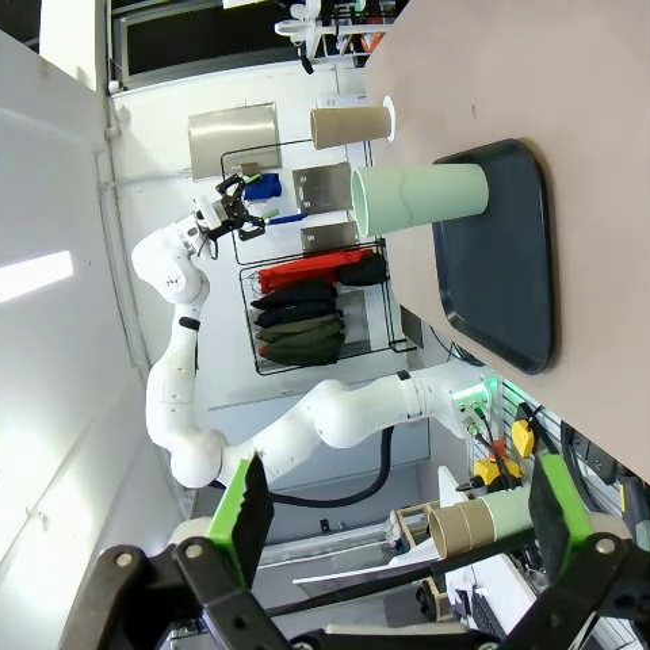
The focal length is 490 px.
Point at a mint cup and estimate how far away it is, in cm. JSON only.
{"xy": [393, 197], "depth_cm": 54.2}
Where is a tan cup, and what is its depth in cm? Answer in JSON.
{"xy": [336, 127], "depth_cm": 89.6}
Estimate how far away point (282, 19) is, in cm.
367.5
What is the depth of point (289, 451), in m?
0.99
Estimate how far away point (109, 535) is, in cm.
268.4
